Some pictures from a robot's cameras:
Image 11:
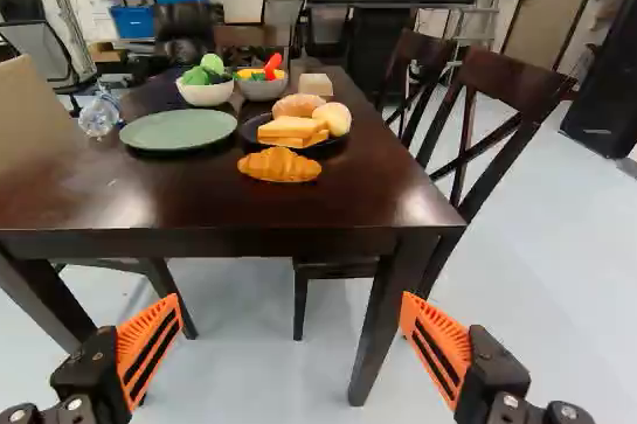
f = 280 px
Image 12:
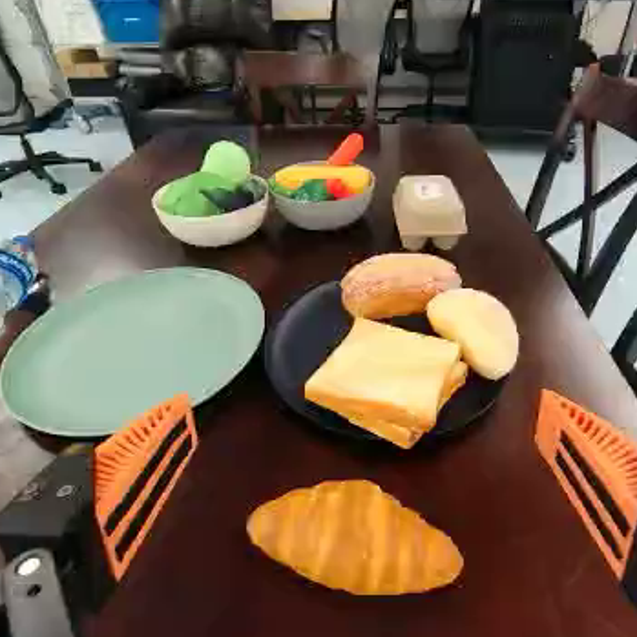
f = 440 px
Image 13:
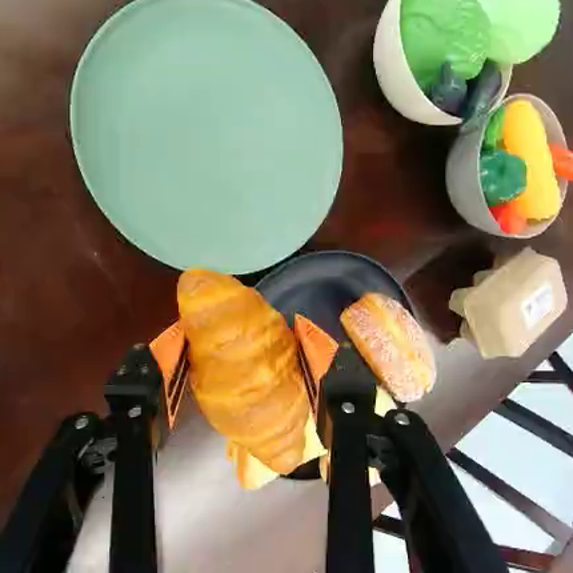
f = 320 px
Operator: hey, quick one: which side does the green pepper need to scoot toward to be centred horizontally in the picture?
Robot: left
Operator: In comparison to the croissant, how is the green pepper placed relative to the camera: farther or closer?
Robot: farther
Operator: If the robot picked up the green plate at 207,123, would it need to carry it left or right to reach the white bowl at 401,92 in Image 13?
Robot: right
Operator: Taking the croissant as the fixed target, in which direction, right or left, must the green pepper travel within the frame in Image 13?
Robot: left
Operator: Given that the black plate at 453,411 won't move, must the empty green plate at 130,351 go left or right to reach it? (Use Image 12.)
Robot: right
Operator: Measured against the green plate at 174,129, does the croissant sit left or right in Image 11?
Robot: right
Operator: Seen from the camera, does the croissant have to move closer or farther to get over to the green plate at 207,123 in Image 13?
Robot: farther
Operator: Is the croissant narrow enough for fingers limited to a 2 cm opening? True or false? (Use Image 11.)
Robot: False.
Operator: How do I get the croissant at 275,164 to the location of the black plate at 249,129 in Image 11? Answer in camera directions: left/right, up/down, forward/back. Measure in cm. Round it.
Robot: left 7, up 12, forward 18
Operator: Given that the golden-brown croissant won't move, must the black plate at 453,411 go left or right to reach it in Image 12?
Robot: left
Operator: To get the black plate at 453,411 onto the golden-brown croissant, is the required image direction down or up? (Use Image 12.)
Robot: down
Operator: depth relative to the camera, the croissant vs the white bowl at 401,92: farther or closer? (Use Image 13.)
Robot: closer
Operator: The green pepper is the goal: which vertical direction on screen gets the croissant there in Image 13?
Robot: up
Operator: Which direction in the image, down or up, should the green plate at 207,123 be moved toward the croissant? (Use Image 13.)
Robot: down
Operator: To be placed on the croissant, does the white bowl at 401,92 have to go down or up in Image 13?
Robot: down
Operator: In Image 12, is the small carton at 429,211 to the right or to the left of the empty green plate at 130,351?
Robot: right
